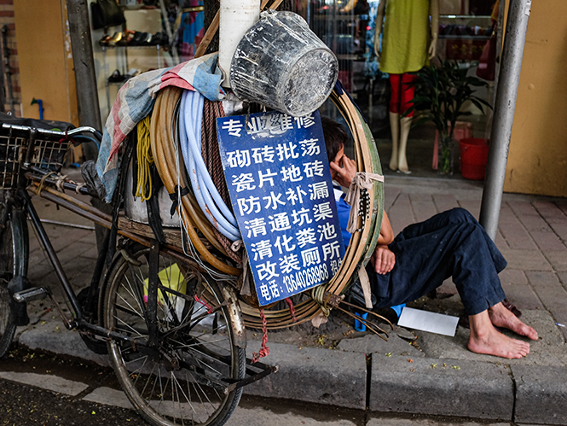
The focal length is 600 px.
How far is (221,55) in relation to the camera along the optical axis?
2.27 metres

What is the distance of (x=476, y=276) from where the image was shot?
9.69 ft

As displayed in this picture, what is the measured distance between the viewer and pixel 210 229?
238 cm

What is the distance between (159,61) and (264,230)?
487cm

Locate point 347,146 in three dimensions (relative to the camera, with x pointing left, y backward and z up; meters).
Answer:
(-0.69, -6.52, 0.72)

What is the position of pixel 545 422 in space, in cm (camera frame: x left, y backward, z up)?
(-123, -285, -98)

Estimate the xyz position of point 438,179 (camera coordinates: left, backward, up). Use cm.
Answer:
(-159, -615, 34)

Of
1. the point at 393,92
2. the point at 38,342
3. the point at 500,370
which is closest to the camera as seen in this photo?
the point at 500,370

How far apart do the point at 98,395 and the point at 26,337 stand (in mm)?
742

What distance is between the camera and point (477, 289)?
2970 mm

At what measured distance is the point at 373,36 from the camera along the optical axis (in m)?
6.62

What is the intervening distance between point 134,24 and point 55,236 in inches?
120

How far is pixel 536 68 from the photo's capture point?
5.39 m

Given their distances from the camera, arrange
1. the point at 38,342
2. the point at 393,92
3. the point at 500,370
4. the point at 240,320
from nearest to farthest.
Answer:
1. the point at 240,320
2. the point at 500,370
3. the point at 38,342
4. the point at 393,92

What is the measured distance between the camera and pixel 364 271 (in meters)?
2.57

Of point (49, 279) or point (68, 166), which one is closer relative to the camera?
point (49, 279)

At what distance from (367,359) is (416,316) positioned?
0.47 meters

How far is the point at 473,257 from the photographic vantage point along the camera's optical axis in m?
2.96

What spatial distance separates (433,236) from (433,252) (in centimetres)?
8

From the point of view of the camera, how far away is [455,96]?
19.9ft

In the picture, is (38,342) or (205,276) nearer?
(205,276)

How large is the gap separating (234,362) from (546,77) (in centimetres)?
426

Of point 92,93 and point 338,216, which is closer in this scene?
point 338,216
